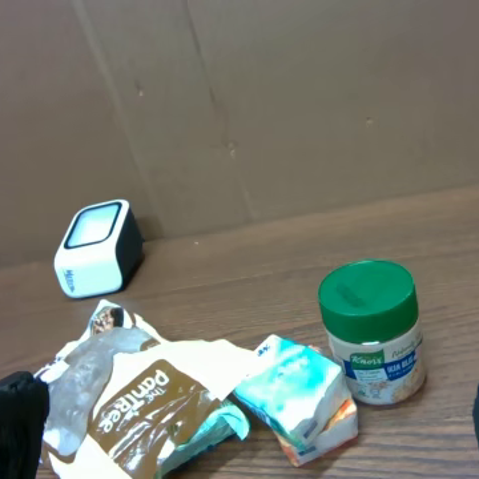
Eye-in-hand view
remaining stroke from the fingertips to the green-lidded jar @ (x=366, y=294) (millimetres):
169
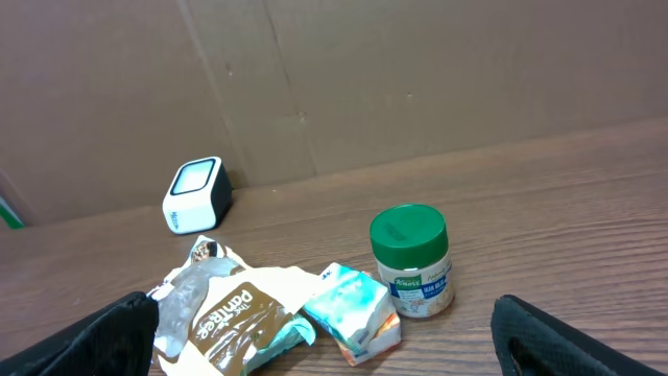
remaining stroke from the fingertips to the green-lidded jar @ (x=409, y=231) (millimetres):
169
